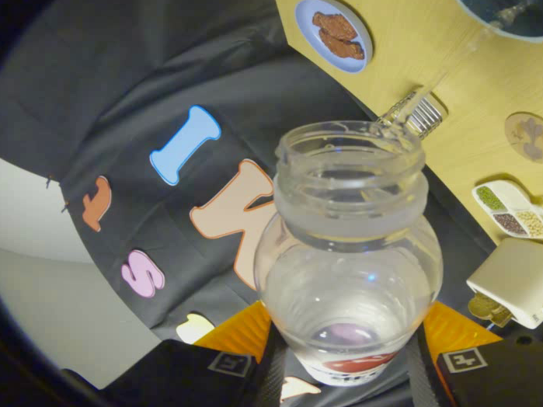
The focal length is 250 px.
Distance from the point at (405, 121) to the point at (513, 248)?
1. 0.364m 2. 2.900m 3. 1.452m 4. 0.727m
1

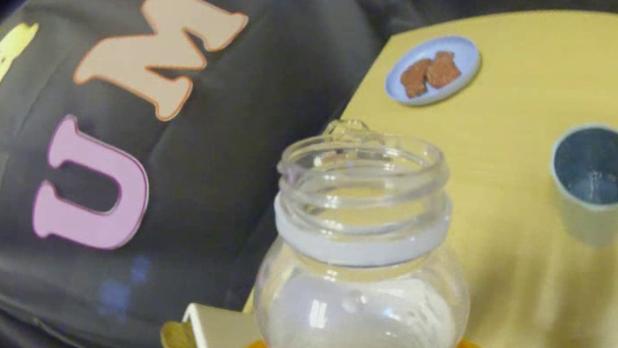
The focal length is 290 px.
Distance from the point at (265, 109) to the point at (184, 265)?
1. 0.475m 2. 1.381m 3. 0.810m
1

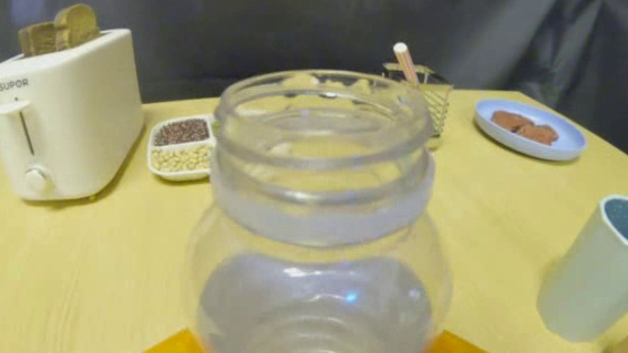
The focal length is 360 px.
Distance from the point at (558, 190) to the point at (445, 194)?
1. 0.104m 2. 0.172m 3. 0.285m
2

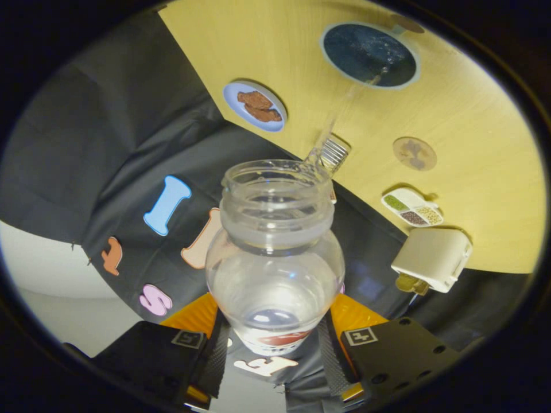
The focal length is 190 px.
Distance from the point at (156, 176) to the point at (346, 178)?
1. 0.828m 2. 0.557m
1

